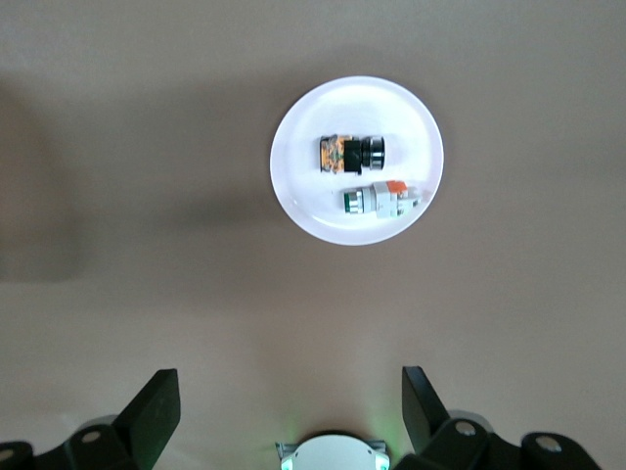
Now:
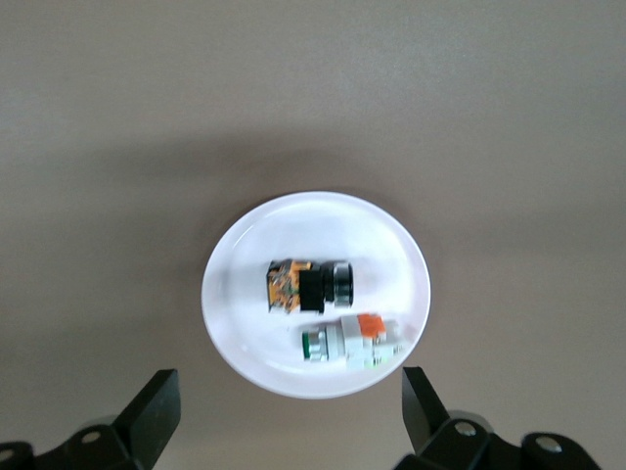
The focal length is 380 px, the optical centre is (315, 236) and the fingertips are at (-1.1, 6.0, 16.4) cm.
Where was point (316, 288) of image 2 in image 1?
[356, 153]
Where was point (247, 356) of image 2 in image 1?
[302, 212]
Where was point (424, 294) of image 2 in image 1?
[439, 164]
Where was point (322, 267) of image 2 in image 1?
[361, 140]
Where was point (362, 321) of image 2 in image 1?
[389, 185]
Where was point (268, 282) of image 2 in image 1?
[320, 149]
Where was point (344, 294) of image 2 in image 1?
[377, 159]
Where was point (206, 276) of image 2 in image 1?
[273, 146]
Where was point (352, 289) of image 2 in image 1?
[384, 156]
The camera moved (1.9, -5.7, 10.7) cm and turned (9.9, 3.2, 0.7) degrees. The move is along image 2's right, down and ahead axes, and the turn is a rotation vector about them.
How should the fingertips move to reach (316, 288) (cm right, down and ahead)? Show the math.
Match in image 1: (356, 153)
Lens distortion: small
Without the rotation = (356, 153) rotated by (-9.9, -3.2, -0.7) degrees = (333, 220)
Disparity in y = 220 - 288 = -68 px
Pixels from centre = 220 - 236 = -16 px
Depth = (focal length * move down - pixels from centre * move ahead) / disparity = (380 * (-5.7) - (-16) * 10.7) / (-68) = (-2166 - (-171.2)) / (-68) = -1994.8 / (-68) = 29.3 cm
Right of the camera = (x - centre x) * depth / focal length = (316 - 315) * 29.3 / 380 = 0.1 cm
Down from the camera = (y - centre y) * depth / focal length = (288 - 236) * 29.3 / 380 = 4.0 cm
Offset = (right, down, depth) - fingertips = (0.1, 4.0, 29.3) - (-1.1, 6.0, 16.4) = (1.2, -2.0, 12.9) cm
Is that point where the fingertips would close? no
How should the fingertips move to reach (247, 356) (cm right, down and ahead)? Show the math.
Match in image 1: (302, 212)
Lens distortion: small
Without the rotation = (302, 212) rotated by (-9.9, -3.2, -0.7) degrees = (281, 278)
Disparity in y = 278 - 356 = -78 px
Pixels from centre = 278 - 236 = 42 px
Depth = (focal length * move down - pixels from centre * move ahead) / disparity = (380 * (-5.7) - 42 * 10.7) / (-78) = (-2166 - 449.4) / (-78) = -2615.4 / (-78) = 33.5 cm
Right of the camera = (x - centre x) * depth / focal length = (247 - 315) * 33.5 / 380 = -6.0 cm
Down from the camera = (y - centre y) * depth / focal length = (356 - 236) * 33.5 / 380 = 10.6 cm
Offset = (right, down, depth) - fingertips = (-6.0, 10.6, 33.5) - (-1.1, 6.0, 16.4) = (-4.9, 4.6, 17.1) cm
Is that point where the fingertips would close? no
